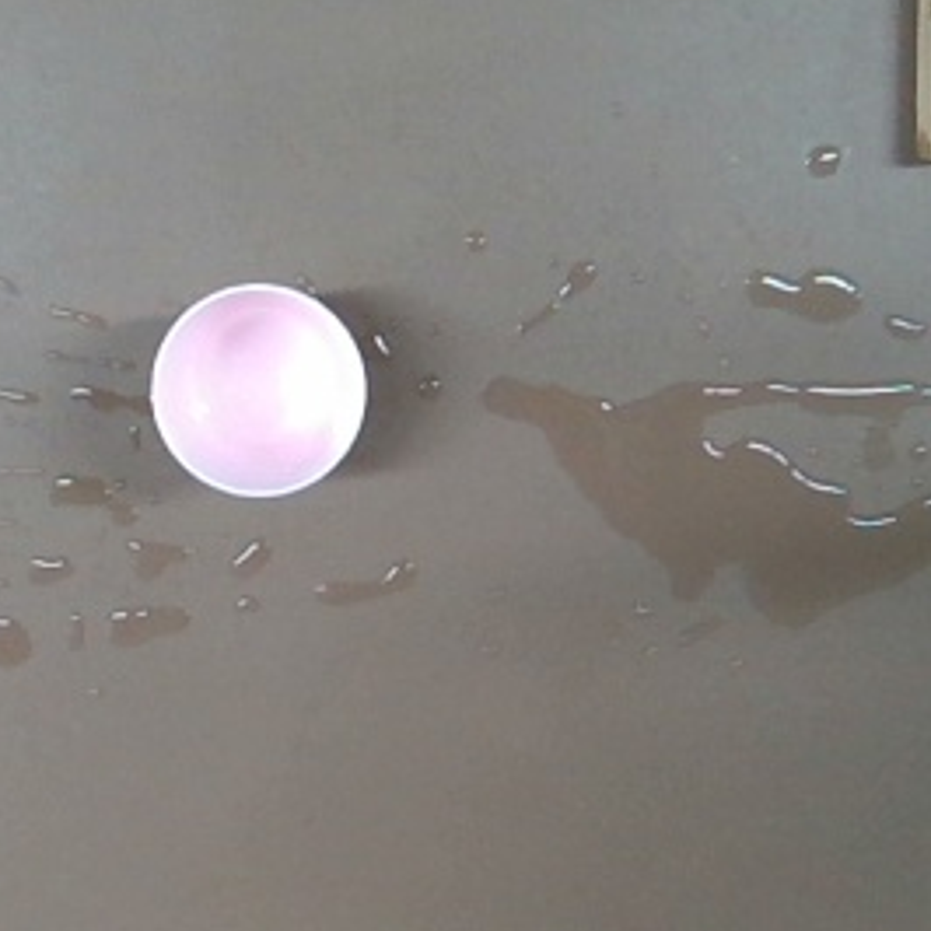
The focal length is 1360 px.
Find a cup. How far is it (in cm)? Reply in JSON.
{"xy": [260, 393], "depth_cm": 55.6}
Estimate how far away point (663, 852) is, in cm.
62.3
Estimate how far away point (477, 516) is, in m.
0.584
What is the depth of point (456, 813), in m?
0.620
